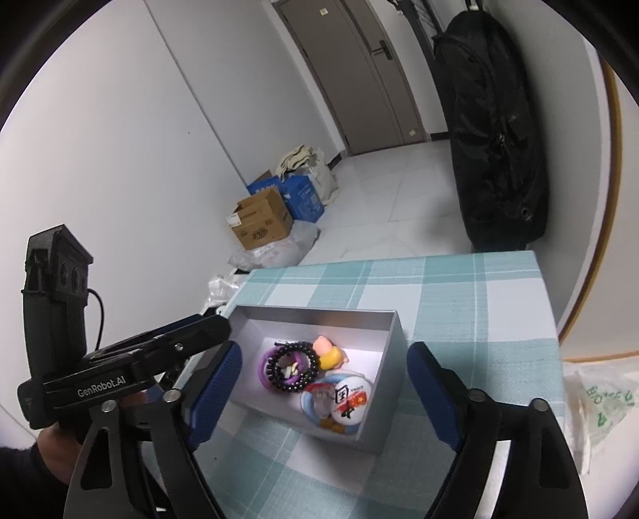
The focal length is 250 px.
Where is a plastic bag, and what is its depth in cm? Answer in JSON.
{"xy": [289, 251], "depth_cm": 114.7}
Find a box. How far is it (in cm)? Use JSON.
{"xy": [260, 220], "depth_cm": 113.2}
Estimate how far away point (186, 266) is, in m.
1.026
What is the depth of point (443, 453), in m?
0.128
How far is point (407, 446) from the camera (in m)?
0.145
